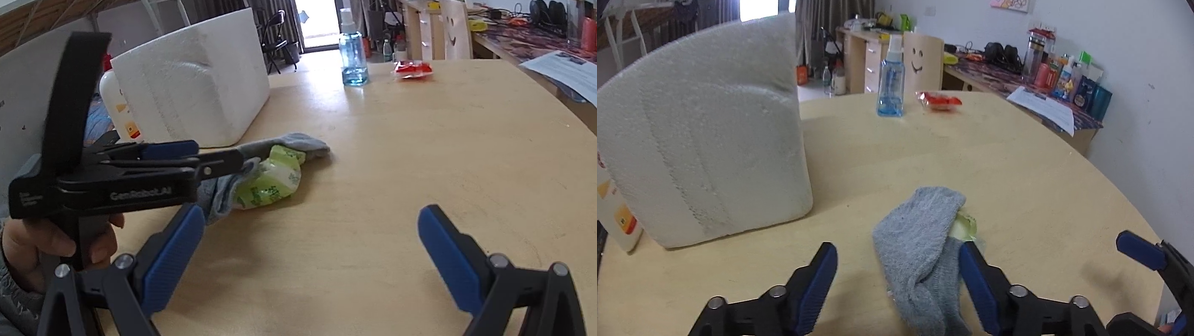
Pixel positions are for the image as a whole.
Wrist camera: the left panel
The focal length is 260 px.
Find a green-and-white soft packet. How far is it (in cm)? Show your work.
Pixel: (270, 184)
Edges: (247, 209), (301, 152)
Size in the image = sqrt((301 - 247)^2 + (209 - 152)^2) = 79 px
True size ≈ 7.0 cm
Distance from the camera = focal length * true size / size in the image = 260 * 7.0 / 79 = 23.0 cm
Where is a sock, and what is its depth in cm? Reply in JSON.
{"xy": [293, 142], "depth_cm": 23.7}
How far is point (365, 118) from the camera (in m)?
0.328
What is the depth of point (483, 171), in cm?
20.3
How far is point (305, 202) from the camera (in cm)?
22.0
